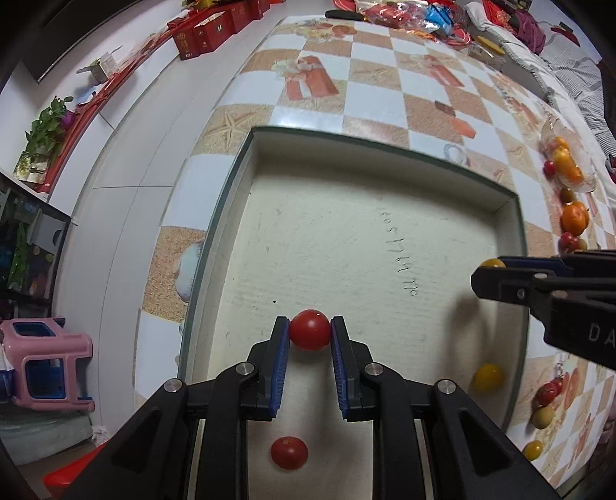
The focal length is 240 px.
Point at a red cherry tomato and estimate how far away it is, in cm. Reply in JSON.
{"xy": [308, 329], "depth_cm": 11.3}
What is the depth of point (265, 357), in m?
0.09
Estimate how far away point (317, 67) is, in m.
0.21
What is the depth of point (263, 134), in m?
0.14
